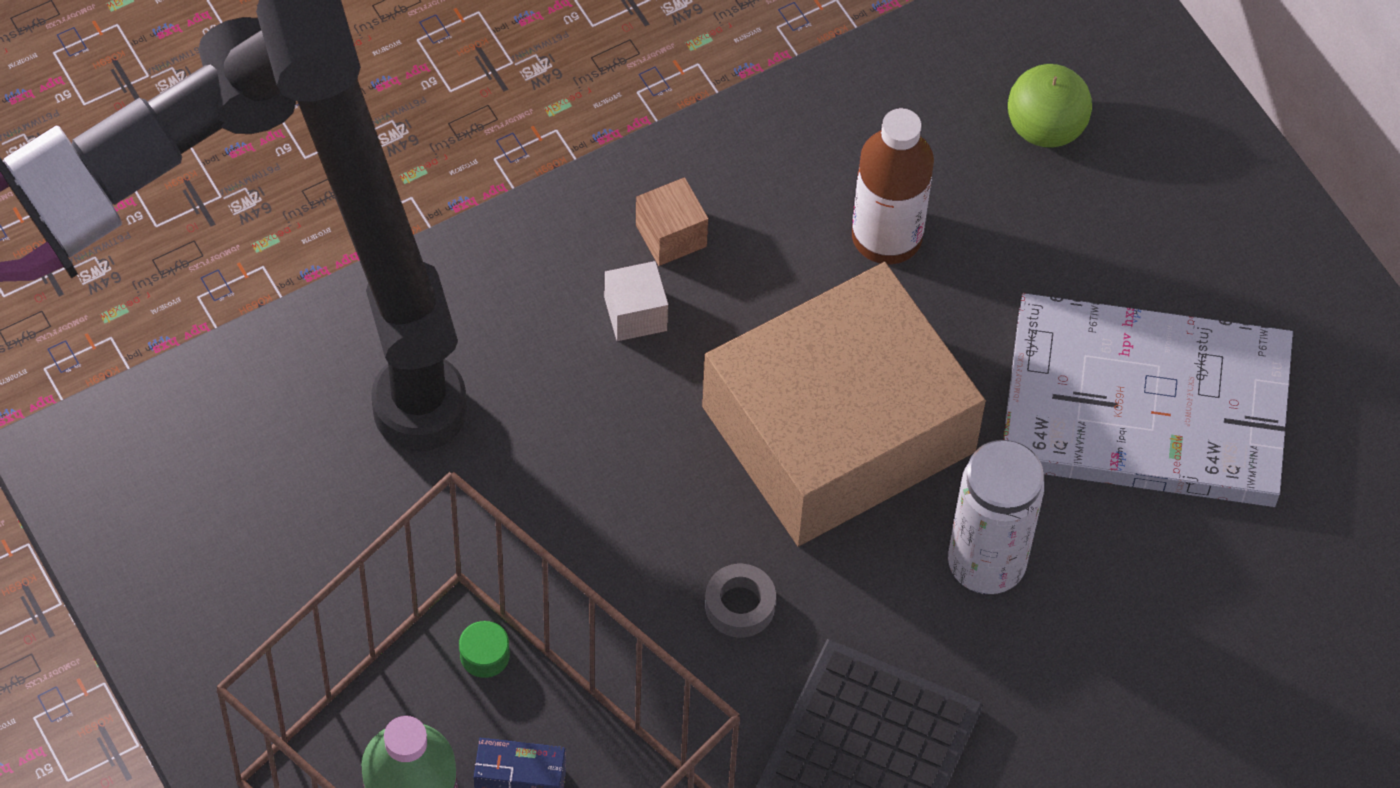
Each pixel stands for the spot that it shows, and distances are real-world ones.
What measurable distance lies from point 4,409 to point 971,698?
152.9 cm

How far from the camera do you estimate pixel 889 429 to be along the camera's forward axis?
2.85 metres

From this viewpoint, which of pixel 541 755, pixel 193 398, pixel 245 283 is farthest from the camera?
pixel 245 283

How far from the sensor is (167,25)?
425.3 centimetres

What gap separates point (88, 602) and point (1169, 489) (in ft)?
2.80

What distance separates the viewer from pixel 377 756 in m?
2.65

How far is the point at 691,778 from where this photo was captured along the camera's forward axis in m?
2.64

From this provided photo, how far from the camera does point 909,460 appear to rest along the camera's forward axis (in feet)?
9.44

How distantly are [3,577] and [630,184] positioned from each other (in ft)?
3.77

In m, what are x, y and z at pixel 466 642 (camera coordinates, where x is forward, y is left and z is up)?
(2.823, 0.179, -0.190)

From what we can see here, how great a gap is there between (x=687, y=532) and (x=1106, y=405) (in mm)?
351

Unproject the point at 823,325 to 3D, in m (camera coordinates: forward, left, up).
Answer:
(2.894, -0.097, 0.054)

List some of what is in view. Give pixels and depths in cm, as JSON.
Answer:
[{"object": "cube", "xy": [671, 221], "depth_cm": 298.7}]

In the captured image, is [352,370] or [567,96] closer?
[352,370]

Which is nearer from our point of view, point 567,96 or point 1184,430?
point 1184,430

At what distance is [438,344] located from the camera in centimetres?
279.8

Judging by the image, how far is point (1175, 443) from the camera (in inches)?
115.13

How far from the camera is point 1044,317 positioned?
9.768 ft
